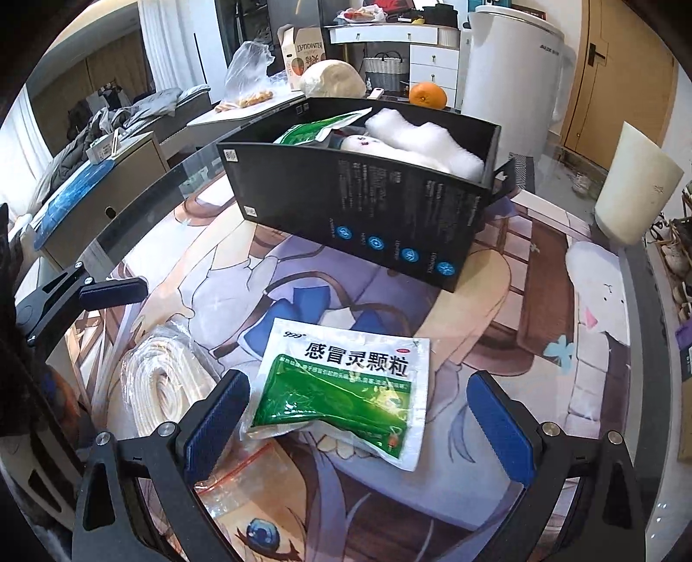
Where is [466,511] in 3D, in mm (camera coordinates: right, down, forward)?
(50, 97, 86)

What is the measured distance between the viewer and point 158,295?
0.533 feet

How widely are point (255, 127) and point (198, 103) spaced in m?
1.913

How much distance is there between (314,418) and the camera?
10.1 cm

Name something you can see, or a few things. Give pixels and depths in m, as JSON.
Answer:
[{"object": "green medicine sachet", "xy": [346, 396], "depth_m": 0.113}]

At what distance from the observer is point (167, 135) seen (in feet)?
3.709

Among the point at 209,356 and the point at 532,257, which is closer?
the point at 209,356

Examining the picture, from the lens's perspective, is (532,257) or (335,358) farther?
(532,257)

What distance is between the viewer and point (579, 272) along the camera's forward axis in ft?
0.526

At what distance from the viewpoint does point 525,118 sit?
24.4 centimetres

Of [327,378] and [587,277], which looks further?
[587,277]

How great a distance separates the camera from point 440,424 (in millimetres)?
112

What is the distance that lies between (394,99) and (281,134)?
1.251 feet

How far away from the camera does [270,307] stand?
15.3 cm

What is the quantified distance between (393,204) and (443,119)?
116 millimetres

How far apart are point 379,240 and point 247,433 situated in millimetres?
122

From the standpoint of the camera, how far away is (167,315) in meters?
0.151

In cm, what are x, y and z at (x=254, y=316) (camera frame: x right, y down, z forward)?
(-6.2, 1.0, 14.9)
